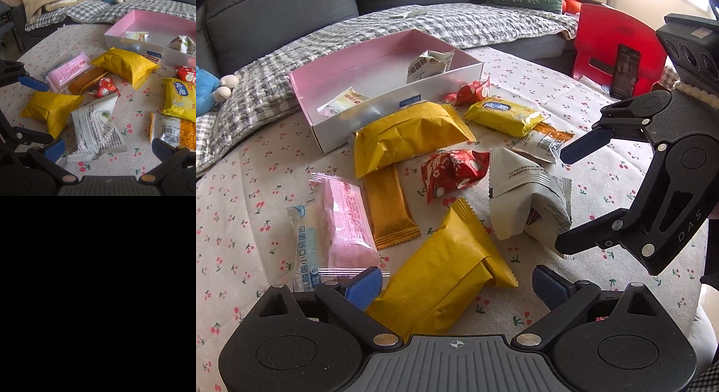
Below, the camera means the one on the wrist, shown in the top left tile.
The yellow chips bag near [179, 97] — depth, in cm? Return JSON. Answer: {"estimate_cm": 17}
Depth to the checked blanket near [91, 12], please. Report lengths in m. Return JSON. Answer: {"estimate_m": 0.54}
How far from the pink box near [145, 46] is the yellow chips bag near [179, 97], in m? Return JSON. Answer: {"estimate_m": 0.14}
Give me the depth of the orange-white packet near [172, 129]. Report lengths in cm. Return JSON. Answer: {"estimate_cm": 15}
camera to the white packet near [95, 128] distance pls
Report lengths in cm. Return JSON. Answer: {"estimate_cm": 15}
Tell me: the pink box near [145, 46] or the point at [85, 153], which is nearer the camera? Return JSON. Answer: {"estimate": "point at [85, 153]"}
